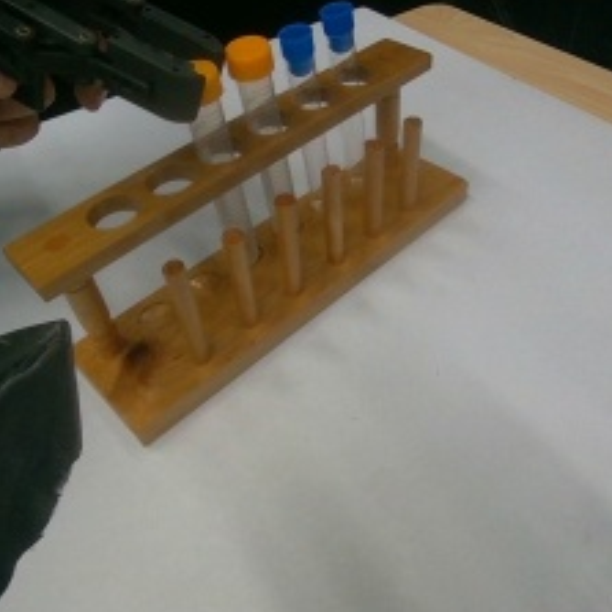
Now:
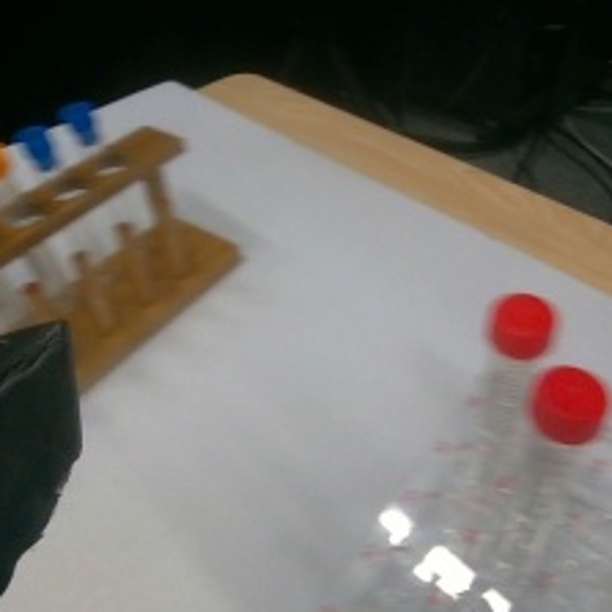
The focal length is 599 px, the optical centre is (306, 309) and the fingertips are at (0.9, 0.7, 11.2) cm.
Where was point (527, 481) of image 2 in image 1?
out of view
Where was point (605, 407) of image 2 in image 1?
out of view
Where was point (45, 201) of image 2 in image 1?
[291, 110]
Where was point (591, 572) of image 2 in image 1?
out of view
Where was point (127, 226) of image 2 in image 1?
[360, 148]
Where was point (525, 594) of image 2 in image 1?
out of view
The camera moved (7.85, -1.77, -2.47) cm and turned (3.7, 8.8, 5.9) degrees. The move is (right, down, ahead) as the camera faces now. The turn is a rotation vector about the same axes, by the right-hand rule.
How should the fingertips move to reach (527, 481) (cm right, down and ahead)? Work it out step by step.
Same point in image 1: out of view, so can't triangulate
Depth ≈ 20.9 cm
Right of the camera = (x − centre x) × depth ÷ focal length = (527 − 306) × 20.9 ÷ 599 = 7.7 cm
Down from the camera = (y − centre y) × depth ÷ focal length = (481 − 309) × 20.9 ÷ 599 = 6.0 cm
Offset = (right, down, depth) − fingertips = (7.7, 6.0, 20.9) − (0.9, 0.7, 11.2) = (6.8, 5.3, 9.7) cm
Is that point where the fingertips would close? no
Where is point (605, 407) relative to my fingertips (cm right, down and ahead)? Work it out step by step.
Same point in image 1: out of view, so can't triangulate
Depth ≈ 16.0 cm
Right of the camera = (x − centre x) × depth ÷ focal length = (605 − 306) × 16.0 ÷ 599 = 8.0 cm
Down from the camera = (y − centre y) × depth ÷ focal length = (407 − 309) × 16.0 ÷ 599 = 2.6 cm
Offset = (right, down, depth) − fingertips = (8.0, 2.6, 16.0) − (0.9, 0.7, 11.2) = (7.1, 1.9, 4.8) cm
Is that point where the fingertips would close? no
